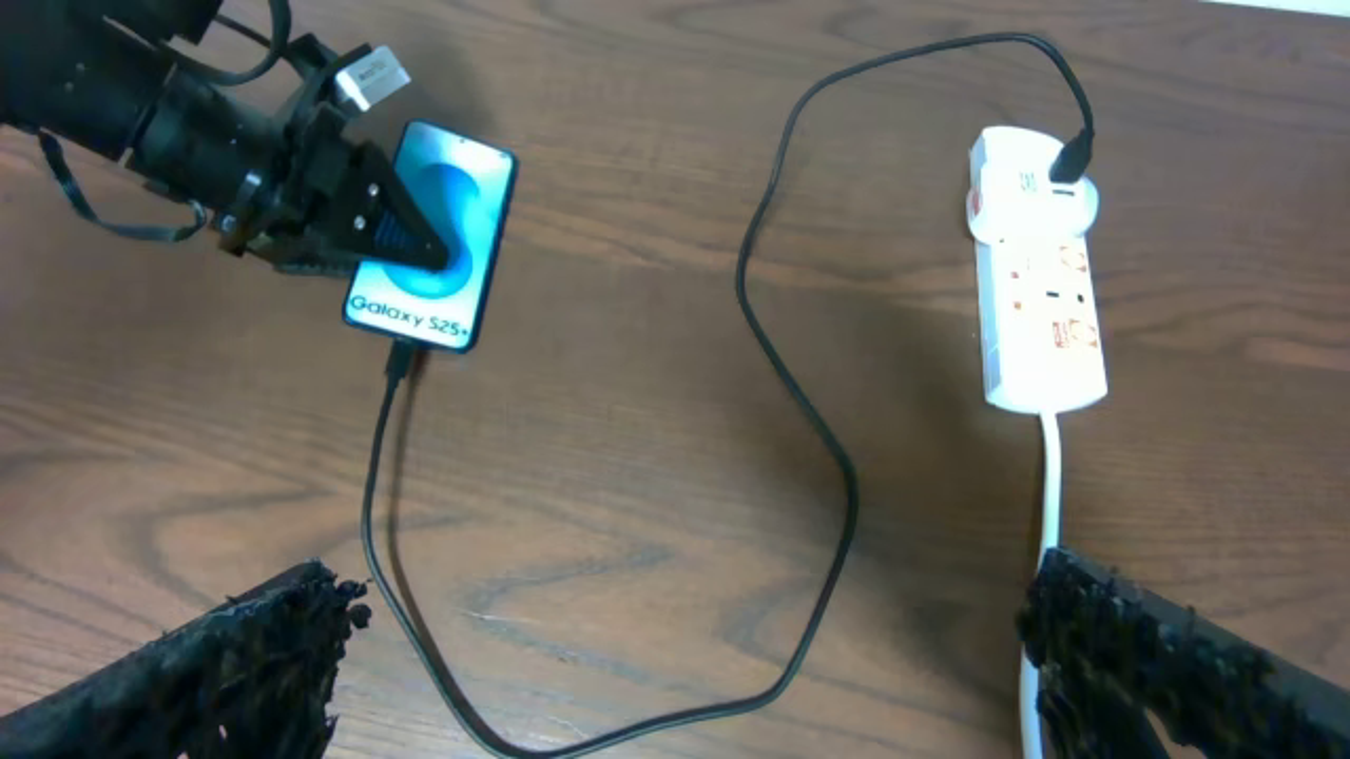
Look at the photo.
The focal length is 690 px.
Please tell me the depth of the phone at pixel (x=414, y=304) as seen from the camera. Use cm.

roughly 41.1 cm

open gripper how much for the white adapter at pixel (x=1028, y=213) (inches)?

roughly 2.7 in

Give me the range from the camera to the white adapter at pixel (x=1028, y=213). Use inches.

roughly 16.1 in

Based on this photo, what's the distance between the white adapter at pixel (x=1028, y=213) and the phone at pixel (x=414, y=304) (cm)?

roughly 37.2 cm

